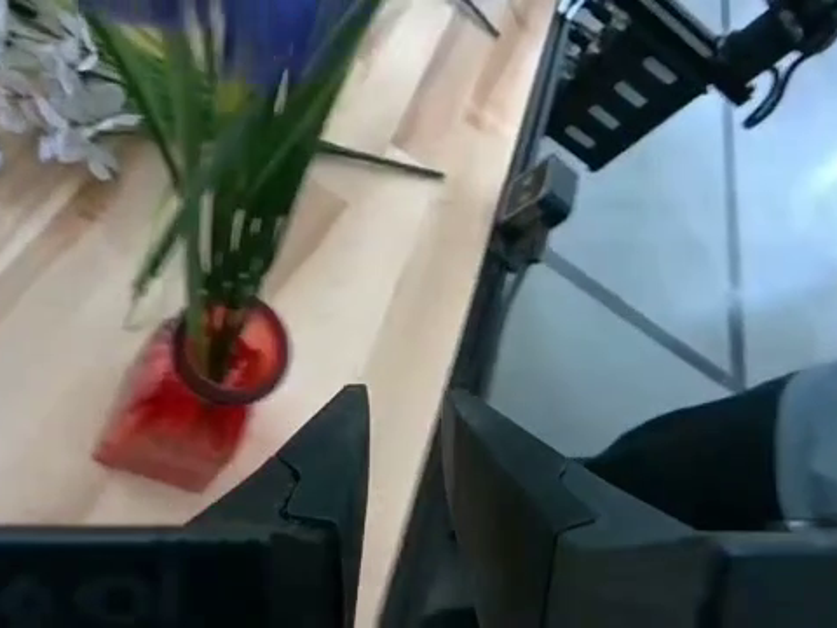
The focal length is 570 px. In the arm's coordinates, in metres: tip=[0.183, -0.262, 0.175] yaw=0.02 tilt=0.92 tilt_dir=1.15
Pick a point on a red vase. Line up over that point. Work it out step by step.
Red vase: at (173, 433)
Spot straight below the gripper: (189, 514)
Gap right in the picture ≈ -0.022 m
Gap up in the picture ≈ 0.020 m
Picture right, in the arm's axes = (cos(yaw), sin(yaw)) = (cos(0.02), sin(0.02)) = (1.000, 0.020)
Picture up, in the arm's axes = (-sin(yaw), cos(yaw)) = (-0.020, 1.000)
Move = gap right × picture right + gap up × picture up = -0.022 × (1.000, 0.020) + 0.020 × (-0.020, 1.000) = (-0.022, 0.020) m
New position = tip + move = (0.183, -0.262) + (-0.022, 0.020) = (0.161, -0.242) m
Distance to move = √((-0.022)² + 0.020²) = 0.030 m
Already lined up (within 0.02 m)? 0.030 ≥ 0.02, so no
